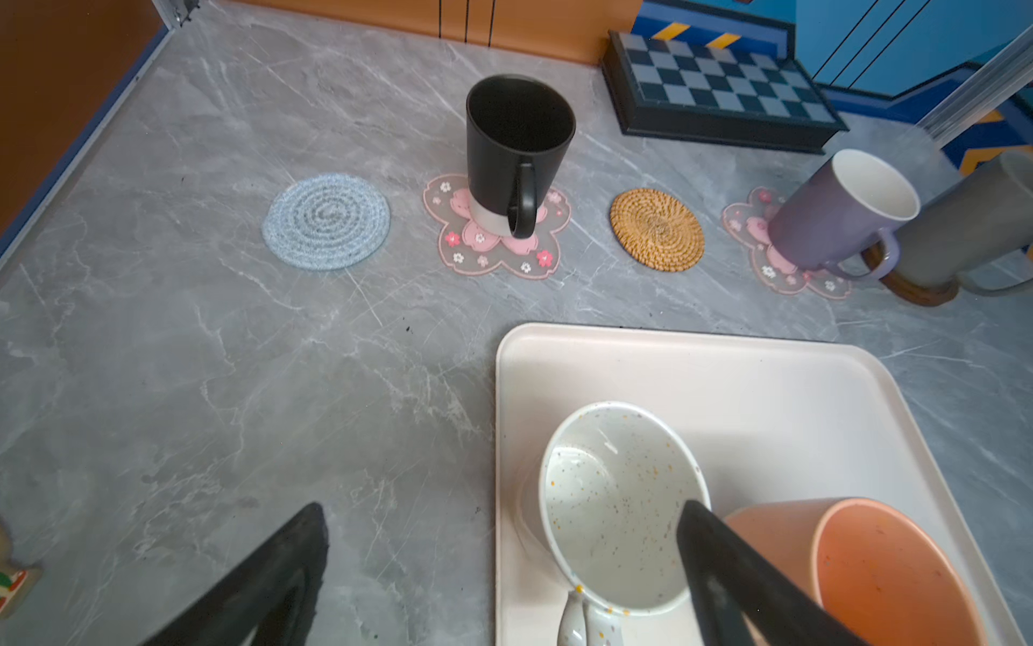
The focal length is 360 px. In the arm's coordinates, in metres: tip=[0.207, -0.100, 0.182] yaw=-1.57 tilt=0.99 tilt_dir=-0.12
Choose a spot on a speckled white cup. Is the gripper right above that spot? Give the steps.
Speckled white cup: at (615, 483)
Where the gripper would land: (452, 533)
Gap right in the image: about 0.111 m
Gap up in the image: about 0.027 m
Image right, in the arm's axes = (cos(yaw), sin(yaw)) = (cos(-1.57), sin(-1.57)) = (0.001, -1.000)
Image up, in the arm's axes = (-sin(yaw), cos(yaw)) = (1.000, 0.001)
Move = gap right * image right + gap up * image up = 0.111 * (0.001, -1.000) + 0.027 * (1.000, 0.001) = (0.027, -0.111) m
Goal = tip + move = (0.207, -0.100) + (0.027, -0.111) = (0.234, -0.211) m
Length of the move = sqrt(0.027^2 + (-0.111)^2) = 0.114 m
Lined up (within 0.02 m)? 0.114 >= 0.02, so no
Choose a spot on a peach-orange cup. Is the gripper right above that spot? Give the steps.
Peach-orange cup: at (848, 548)
Where the gripper would land: (452, 533)
Gap right in the image: about 0.235 m
Gap up in the image: about -0.011 m
Image right, in the arm's axes = (cos(yaw), sin(yaw)) = (cos(-1.57), sin(-1.57)) = (0.001, -1.000)
Image up, in the arm's axes = (-sin(yaw), cos(yaw)) = (1.000, 0.001)
Move = gap right * image right + gap up * image up = 0.235 * (0.001, -1.000) + (-0.011) * (1.000, 0.001) = (-0.011, -0.235) m
Goal = tip + move = (0.207, -0.100) + (-0.011, -0.235) = (0.196, -0.335) m
Length of the move = sqrt((-0.011)^2 + (-0.235)^2) = 0.235 m
Lined up (within 0.02 m)? 0.235 >= 0.02, so no
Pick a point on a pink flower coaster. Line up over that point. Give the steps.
Pink flower coaster: at (475, 250)
Where the gripper would land: (452, 533)
Gap right in the image: about 0.008 m
Gap up in the image: about 0.221 m
Image right, in the arm's axes = (cos(yaw), sin(yaw)) = (cos(-1.57), sin(-1.57)) = (0.001, -1.000)
Image up, in the arm's axes = (-sin(yaw), cos(yaw)) = (1.000, 0.001)
Move = gap right * image right + gap up * image up = 0.008 * (0.001, -1.000) + 0.221 * (1.000, 0.001) = (0.221, -0.008) m
Goal = tip + move = (0.207, -0.100) + (0.221, -0.008) = (0.428, -0.108) m
Length of the move = sqrt(0.221^2 + (-0.008)^2) = 0.221 m
Lined up before the move (within 0.02 m)? 0.221 >= 0.02, so no
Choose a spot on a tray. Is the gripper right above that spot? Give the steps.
Tray: at (791, 415)
Where the gripper would land: (452, 533)
Gap right in the image: about 0.293 m
Gap up in the image: about 0.081 m
Image right, in the arm's axes = (cos(yaw), sin(yaw)) = (cos(-1.57), sin(-1.57)) = (0.001, -1.000)
Image up, in the arm's axes = (-sin(yaw), cos(yaw)) = (1.000, 0.001)
Move = gap right * image right + gap up * image up = 0.293 * (0.001, -1.000) + 0.081 * (1.000, 0.001) = (0.081, -0.293) m
Goal = tip + move = (0.207, -0.100) + (0.081, -0.293) = (0.288, -0.393) m
Length of the move = sqrt(0.081^2 + (-0.293)^2) = 0.304 m
Lined up (within 0.02 m)? 0.304 >= 0.02, so no
